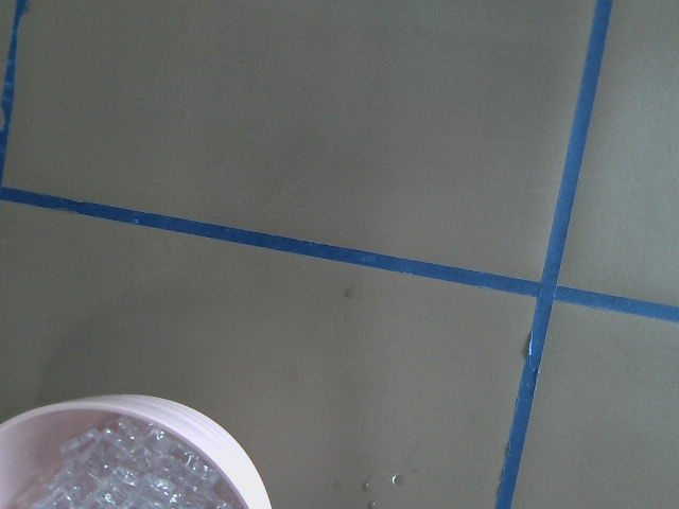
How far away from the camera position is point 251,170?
0.342m

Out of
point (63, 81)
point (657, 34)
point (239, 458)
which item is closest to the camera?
point (239, 458)

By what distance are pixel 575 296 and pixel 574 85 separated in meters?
0.138

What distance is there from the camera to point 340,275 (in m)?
0.339

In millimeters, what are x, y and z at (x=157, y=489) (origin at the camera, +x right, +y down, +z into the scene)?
(-116, 150, 311)

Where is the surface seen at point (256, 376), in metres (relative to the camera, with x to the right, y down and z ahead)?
(-0.060, 0.088, 0.347)

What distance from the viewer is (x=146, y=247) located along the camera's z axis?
0.352 meters

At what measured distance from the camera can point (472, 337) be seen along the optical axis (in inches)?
13.06

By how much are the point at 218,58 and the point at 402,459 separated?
30.7 cm

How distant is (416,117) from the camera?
330 mm

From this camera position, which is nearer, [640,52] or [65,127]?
[640,52]

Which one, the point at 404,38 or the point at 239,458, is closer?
the point at 239,458

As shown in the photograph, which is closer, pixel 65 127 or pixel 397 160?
pixel 397 160

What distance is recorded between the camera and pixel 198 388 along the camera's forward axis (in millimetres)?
351

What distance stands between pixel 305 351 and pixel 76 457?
0.537ft

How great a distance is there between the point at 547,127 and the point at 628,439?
8.41 inches

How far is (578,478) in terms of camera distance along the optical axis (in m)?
0.328

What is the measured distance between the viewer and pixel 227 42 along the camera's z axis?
1.119ft

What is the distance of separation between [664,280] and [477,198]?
132 mm

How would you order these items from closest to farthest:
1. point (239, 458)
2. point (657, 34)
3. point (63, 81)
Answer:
1. point (239, 458)
2. point (657, 34)
3. point (63, 81)

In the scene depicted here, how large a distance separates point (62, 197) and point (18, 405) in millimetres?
160

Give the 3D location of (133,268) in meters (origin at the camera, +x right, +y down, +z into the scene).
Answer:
(-0.150, 0.011, 0.353)

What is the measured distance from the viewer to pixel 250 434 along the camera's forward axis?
34.9 centimetres
